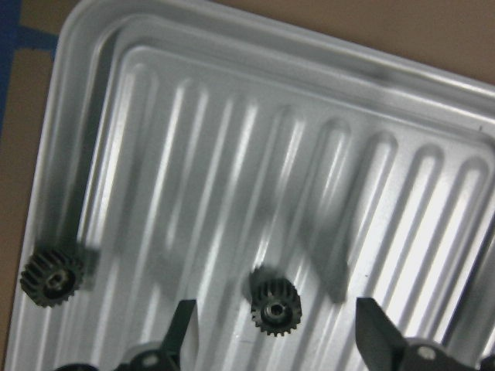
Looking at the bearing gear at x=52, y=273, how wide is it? The bearing gear at x=52, y=273 is approximately 21 mm in width.
